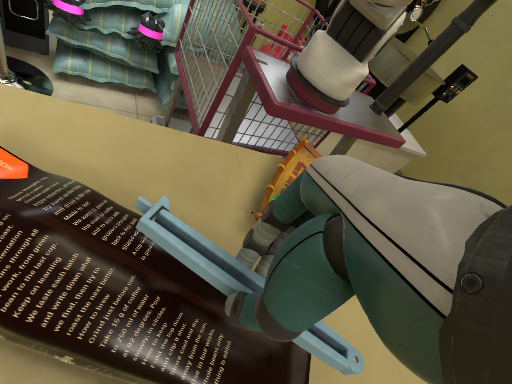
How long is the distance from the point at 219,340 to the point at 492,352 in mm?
205

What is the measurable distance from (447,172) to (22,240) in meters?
3.009

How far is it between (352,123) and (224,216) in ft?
1.604

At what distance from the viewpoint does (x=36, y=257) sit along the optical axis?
175 millimetres

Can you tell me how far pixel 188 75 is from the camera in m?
1.090

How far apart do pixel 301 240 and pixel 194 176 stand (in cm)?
30.9

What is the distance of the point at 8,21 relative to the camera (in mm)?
1284

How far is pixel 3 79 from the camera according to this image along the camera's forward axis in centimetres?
120.9

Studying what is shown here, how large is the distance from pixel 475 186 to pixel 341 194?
288.5cm

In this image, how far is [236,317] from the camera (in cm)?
13.7

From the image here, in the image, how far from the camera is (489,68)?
7.479 ft

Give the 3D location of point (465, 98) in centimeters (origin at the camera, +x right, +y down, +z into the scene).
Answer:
(185.1, -82.6, 240.9)

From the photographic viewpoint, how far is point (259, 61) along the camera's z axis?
0.632 m

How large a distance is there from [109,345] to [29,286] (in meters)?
0.063

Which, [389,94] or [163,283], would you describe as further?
[389,94]

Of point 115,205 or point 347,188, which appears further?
point 115,205

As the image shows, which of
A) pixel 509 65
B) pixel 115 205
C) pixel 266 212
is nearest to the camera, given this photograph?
pixel 266 212

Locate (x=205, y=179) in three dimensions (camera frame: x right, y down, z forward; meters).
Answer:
(-0.072, -0.018, 0.389)

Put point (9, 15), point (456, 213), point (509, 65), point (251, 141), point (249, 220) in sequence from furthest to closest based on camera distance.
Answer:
point (509, 65), point (9, 15), point (251, 141), point (249, 220), point (456, 213)

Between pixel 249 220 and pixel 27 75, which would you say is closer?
pixel 249 220

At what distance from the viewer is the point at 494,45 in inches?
88.97

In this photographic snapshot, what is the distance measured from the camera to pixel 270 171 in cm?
47.6

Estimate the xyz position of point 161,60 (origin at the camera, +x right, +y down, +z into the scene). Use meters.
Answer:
(-0.554, -0.771, 1.599)
